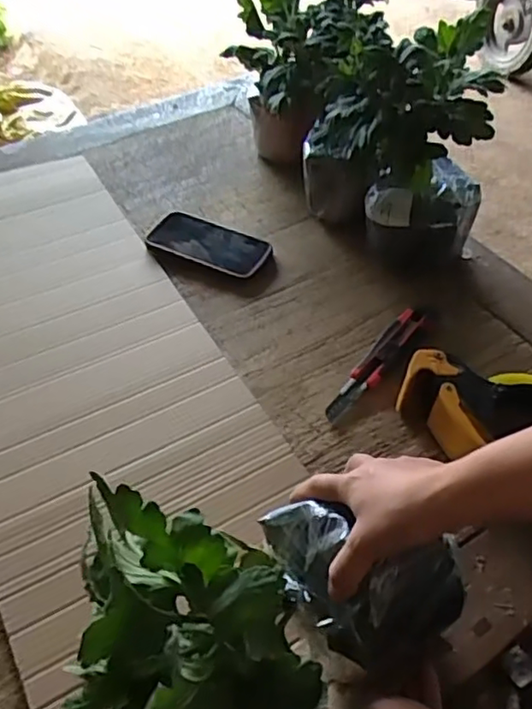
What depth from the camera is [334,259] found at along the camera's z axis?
0.793 meters

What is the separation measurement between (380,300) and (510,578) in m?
0.345

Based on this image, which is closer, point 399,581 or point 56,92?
point 399,581

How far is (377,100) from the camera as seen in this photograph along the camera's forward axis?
2.118 feet

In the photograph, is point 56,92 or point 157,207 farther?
point 56,92

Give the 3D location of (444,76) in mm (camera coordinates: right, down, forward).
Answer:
(183, -283, 638)

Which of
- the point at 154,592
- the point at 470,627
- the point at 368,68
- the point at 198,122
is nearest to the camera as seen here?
the point at 154,592

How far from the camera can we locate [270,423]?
2.072ft

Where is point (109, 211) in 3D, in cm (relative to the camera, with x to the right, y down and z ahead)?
(-21.3, -19.5, 86.9)

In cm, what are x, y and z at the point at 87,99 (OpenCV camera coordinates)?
(-58.5, -83.8, 211.0)

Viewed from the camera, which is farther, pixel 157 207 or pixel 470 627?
pixel 157 207

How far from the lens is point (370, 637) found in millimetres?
397

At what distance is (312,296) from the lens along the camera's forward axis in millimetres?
756

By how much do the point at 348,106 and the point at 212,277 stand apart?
252 millimetres

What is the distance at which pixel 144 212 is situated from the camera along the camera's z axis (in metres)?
0.867

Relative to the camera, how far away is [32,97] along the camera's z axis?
2028 millimetres

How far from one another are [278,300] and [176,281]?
129 millimetres

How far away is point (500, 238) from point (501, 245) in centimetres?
3.8

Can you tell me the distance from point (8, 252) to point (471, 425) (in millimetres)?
611

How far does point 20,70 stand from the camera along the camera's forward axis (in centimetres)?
220.1

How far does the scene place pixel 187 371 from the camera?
2.241 ft

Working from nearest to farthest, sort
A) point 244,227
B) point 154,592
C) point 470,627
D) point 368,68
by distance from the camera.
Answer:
point 154,592 → point 470,627 → point 368,68 → point 244,227

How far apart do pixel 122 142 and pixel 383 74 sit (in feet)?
1.640
